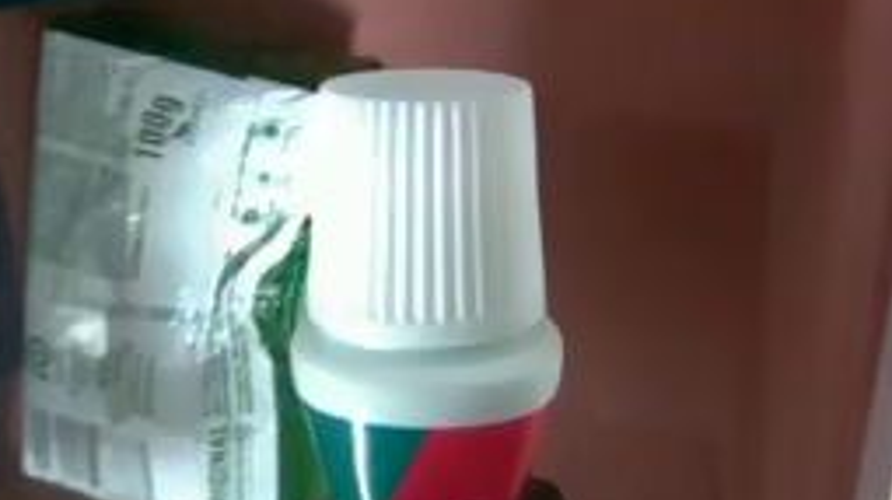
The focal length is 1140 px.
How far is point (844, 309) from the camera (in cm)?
13.9
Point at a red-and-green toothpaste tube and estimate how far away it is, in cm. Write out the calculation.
Pixel: (428, 351)
Edges: (313, 421), (540, 421)
Size in the image = 540 - 313 = 227 px
Actual size ≈ 1.6 cm
Distance = focal length × actual size / size in the image = 1140 × 1.6 / 227 = 8.0 cm
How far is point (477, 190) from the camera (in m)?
0.079
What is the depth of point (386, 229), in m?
0.078
